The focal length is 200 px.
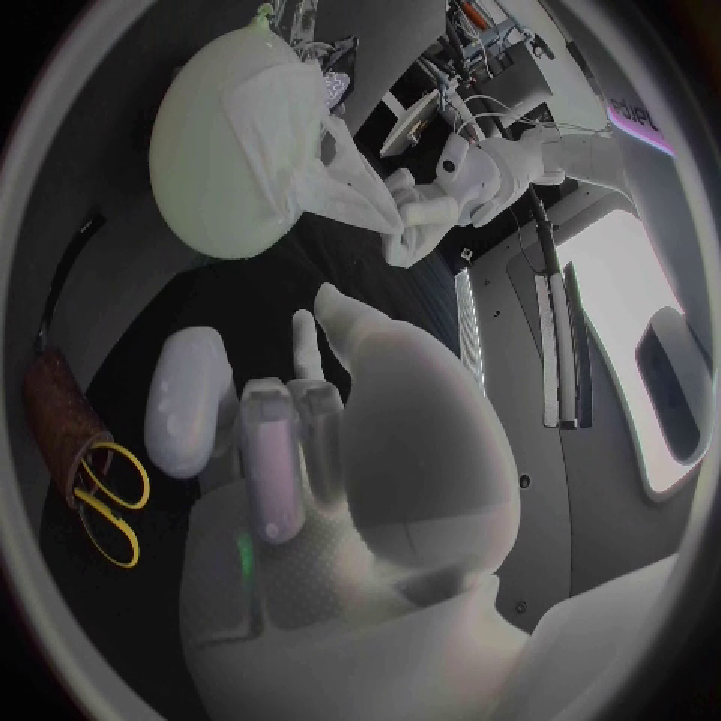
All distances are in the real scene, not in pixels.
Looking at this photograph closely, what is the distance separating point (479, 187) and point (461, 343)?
1974 millimetres

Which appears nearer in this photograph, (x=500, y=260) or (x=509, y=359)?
(x=509, y=359)

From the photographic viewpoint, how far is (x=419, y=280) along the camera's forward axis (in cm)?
172.1

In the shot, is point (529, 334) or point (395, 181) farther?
point (529, 334)

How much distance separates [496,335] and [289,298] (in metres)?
1.79

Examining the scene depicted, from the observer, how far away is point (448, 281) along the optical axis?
2351mm

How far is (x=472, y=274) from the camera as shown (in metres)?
2.38

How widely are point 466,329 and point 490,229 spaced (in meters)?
1.24

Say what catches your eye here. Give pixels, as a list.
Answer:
- balloon (203, 150)
- scissors (99, 502)
- brown holder (57, 407)
- sheet mask (307, 143)

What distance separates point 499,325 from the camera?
1.62m

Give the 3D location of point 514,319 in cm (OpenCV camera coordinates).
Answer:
(145.5, -29.8, 148.9)

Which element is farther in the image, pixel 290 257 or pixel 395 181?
pixel 290 257

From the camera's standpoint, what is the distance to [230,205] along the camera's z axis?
11.8 centimetres

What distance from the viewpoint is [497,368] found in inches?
56.97

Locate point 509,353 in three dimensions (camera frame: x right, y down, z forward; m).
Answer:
(1.297, -0.042, 1.398)

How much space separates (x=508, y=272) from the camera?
1779 millimetres

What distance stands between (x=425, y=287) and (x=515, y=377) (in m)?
1.00

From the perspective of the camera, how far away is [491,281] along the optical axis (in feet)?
6.47
